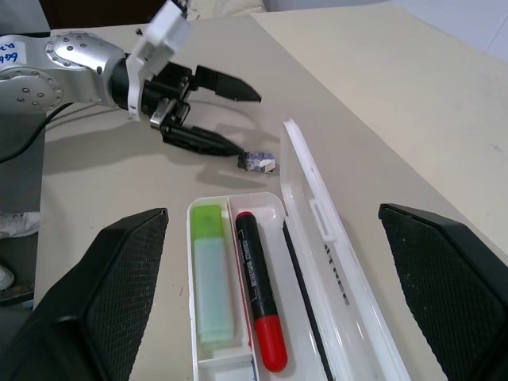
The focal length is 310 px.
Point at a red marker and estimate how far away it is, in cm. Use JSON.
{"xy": [257, 289], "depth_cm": 22.9}
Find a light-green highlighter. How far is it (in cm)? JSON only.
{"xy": [210, 274], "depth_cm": 24.1}
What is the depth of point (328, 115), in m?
0.395
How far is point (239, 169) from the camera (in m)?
0.319
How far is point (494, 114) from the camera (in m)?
0.429
